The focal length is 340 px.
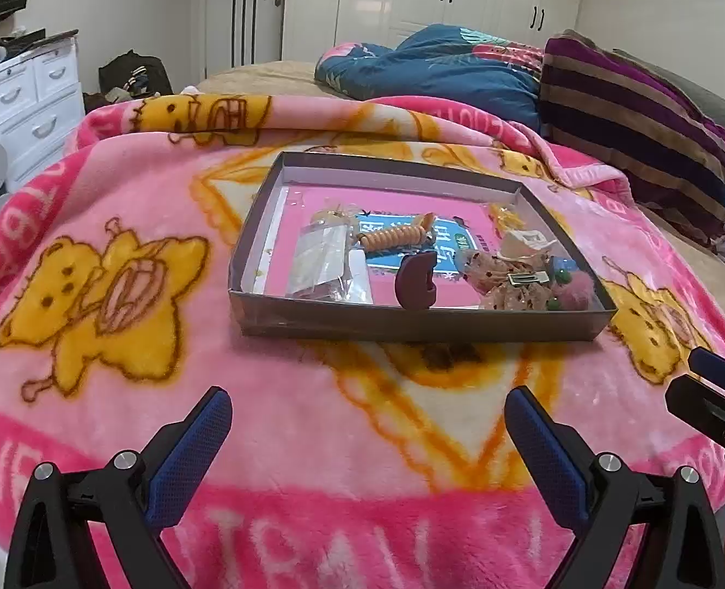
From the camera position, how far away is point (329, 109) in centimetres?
44.3

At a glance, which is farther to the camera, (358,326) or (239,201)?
(239,201)

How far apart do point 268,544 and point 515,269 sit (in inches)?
10.17

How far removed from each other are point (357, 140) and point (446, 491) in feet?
1.58

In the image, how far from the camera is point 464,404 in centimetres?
19.8

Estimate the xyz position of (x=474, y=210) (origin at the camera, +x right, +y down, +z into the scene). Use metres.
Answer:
(0.133, -0.101, 0.377)

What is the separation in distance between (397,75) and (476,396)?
686mm

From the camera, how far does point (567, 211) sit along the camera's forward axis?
42.1 centimetres

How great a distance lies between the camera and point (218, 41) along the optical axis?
2.26 metres

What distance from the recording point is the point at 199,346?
202 mm

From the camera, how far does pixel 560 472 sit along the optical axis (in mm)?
67

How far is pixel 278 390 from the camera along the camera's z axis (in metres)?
0.19

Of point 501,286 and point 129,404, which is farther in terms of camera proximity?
point 501,286

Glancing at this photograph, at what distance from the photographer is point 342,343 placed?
22.0 cm

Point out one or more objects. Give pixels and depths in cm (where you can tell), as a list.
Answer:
- clear plastic bag [323,258]
- blue quilt [438,67]: 58.2 cm
- pink blanket [95,388]: 16.1 cm
- dark maroon hair clip [414,285]: 17.9 cm
- pink pom-pom [579,290]: 22.5 cm
- orange spiral hair tie [394,236]

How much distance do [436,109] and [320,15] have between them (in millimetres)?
2220

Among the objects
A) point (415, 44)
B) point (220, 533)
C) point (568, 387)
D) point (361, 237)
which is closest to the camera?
point (220, 533)

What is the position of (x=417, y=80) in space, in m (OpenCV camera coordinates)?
(0.114, -0.451, 0.595)
